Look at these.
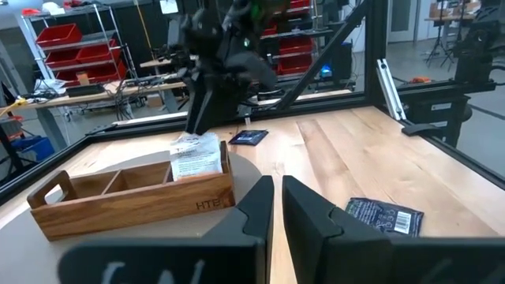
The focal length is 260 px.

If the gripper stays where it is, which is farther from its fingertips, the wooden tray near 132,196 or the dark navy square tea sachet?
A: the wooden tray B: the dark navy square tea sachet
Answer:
A
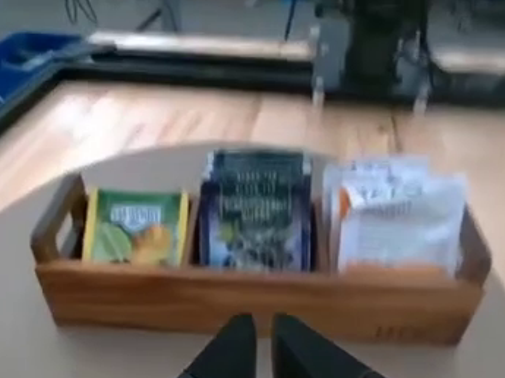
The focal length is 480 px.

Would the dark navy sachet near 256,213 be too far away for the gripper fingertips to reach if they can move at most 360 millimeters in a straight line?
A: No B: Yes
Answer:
A
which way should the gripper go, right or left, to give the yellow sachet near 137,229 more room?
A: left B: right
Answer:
B
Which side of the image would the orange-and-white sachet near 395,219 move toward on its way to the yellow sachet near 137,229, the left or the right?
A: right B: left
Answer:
B
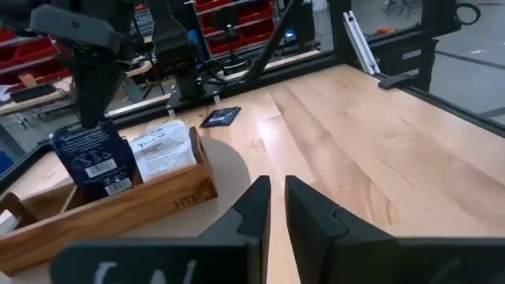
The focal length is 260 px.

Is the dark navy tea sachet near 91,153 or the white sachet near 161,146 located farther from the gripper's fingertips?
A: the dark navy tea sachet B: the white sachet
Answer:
A
